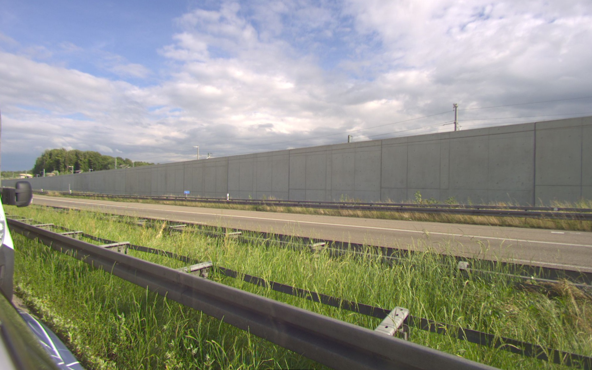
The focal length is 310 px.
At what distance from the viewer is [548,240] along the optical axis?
10.1 metres

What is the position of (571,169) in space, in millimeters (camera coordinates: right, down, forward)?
(16347, -810, 17959)

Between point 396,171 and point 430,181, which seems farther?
point 396,171

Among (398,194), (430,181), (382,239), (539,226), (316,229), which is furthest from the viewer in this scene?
(398,194)

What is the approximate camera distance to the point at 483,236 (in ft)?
35.7

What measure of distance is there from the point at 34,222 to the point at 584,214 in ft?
64.0

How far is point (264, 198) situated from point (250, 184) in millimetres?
7889

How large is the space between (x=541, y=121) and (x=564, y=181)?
12.3 ft

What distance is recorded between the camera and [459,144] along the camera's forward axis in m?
21.8

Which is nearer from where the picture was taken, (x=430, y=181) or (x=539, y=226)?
(x=539, y=226)

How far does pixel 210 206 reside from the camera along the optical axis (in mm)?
30089

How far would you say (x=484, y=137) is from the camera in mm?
20794

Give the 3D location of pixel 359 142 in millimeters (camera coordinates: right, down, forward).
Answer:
(5940, -3472, 26713)

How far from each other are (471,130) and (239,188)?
969 inches

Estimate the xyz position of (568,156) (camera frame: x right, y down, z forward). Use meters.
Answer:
(16.28, -1.56, 18.09)

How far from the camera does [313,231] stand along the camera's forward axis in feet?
40.5

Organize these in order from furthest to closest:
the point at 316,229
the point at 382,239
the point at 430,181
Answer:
the point at 430,181 > the point at 316,229 > the point at 382,239

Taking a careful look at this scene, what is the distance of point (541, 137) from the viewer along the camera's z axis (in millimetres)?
18858

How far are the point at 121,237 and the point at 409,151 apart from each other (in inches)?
853

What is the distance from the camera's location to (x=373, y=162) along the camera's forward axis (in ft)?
84.8

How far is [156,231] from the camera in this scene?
7.13m

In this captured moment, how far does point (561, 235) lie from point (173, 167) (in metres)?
44.9

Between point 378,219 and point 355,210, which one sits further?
point 355,210
